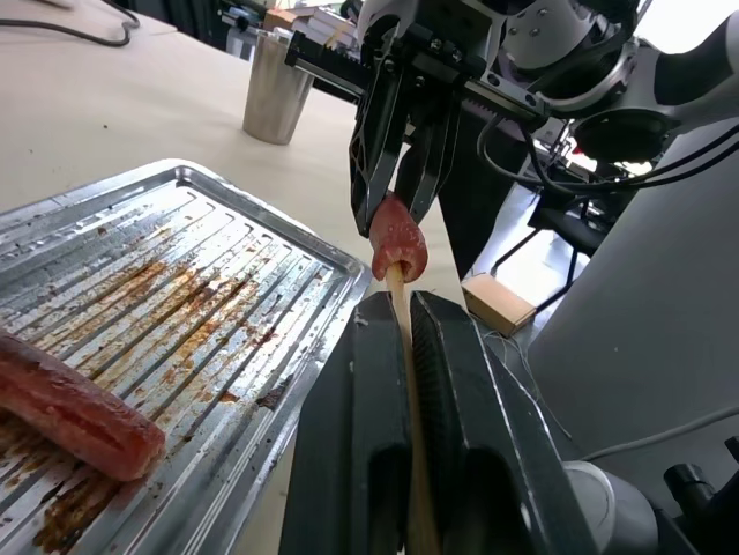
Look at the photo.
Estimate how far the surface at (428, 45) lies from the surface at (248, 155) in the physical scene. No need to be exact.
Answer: 26cm
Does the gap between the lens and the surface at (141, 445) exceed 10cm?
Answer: Yes
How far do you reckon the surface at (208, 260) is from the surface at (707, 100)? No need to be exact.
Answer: 32cm
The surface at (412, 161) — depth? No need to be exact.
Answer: 18cm
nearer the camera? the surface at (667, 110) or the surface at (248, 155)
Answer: The surface at (667, 110)
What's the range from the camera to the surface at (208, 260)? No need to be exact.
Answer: 24cm
